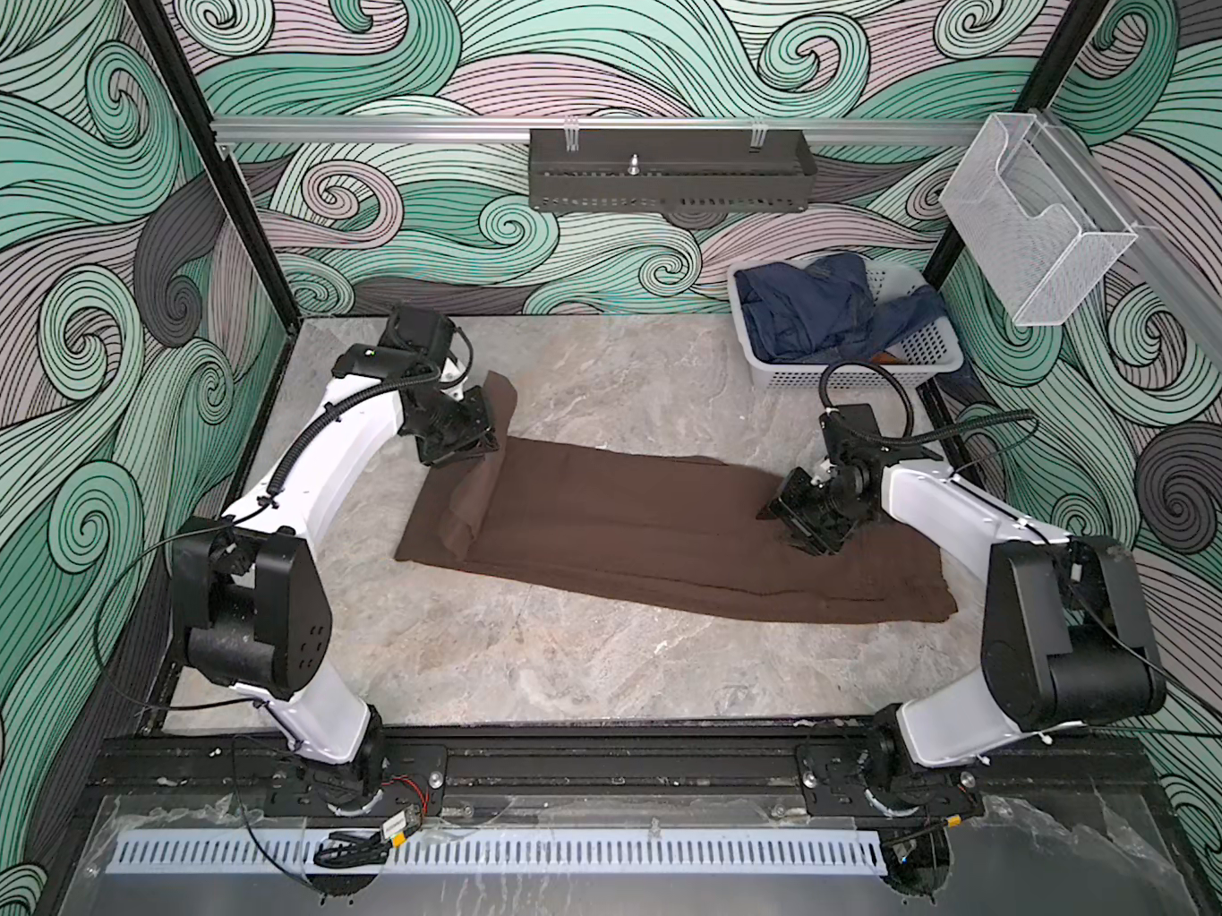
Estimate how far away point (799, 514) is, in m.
0.82
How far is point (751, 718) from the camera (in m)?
0.82
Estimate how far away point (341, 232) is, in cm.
115.4
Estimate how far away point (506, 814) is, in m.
0.73
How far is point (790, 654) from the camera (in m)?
0.85
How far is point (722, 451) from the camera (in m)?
1.06
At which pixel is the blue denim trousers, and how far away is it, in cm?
(819, 308), 114.9 cm
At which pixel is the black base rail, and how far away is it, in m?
(198, 770), 0.757 m
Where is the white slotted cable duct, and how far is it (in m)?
(750, 852), 0.707 m
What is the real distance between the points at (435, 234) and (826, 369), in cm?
70.4
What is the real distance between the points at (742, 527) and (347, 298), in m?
0.84
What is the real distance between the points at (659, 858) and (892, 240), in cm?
102.8
